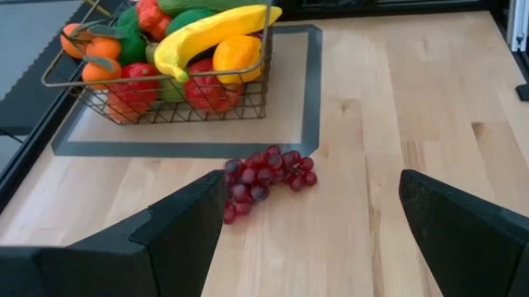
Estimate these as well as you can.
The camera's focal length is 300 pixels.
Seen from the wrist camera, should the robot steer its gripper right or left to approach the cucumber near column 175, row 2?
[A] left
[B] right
A
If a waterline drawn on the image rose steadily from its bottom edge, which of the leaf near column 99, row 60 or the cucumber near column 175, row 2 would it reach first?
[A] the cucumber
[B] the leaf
B
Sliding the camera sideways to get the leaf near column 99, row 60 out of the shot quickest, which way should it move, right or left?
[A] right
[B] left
A
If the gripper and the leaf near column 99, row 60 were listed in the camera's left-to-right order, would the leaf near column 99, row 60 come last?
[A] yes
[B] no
B
